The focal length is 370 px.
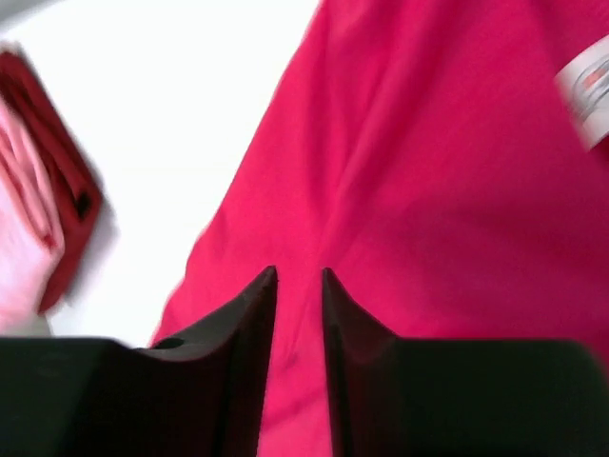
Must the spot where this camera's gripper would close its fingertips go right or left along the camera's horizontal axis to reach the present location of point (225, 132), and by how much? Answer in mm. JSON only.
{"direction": "left", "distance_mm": 48}

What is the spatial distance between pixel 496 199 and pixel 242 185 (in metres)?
0.141

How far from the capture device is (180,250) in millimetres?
294

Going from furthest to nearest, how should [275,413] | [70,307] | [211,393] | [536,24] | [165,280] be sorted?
[70,307] > [165,280] > [275,413] > [536,24] > [211,393]

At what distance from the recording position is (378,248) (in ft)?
0.608

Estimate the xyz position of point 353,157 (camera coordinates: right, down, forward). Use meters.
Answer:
(0.019, -0.032, 0.178)

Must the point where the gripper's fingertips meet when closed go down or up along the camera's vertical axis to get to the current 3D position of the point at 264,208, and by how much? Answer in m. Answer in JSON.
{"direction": "up", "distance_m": 0.030}

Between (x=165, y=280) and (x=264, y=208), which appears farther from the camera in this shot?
(x=165, y=280)

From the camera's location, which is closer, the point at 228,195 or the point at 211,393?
the point at 211,393

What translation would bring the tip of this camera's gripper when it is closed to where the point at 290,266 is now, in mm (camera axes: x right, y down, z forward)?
(-7, 5, 75)

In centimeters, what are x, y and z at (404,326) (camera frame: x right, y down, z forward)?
(4.6, 5.1, 18.8)

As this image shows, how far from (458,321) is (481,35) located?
0.119 meters

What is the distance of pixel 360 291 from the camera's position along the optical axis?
0.647 feet

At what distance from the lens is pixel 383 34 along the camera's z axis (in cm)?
15.6

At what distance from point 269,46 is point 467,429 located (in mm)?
197

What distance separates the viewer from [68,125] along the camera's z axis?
34.2cm

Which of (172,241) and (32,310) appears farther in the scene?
(32,310)

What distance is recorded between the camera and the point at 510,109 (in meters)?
0.138

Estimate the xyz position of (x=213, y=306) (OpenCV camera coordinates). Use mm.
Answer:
(-75, 61, 283)

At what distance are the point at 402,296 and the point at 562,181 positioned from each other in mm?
85

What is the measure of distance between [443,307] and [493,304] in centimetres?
2.2

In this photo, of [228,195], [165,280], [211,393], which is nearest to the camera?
[211,393]

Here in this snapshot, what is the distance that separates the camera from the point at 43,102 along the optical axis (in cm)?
34.9

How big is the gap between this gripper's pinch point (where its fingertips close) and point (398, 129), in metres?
0.077

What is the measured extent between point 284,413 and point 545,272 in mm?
200

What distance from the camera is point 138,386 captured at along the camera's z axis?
43 millimetres

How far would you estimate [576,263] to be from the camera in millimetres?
139
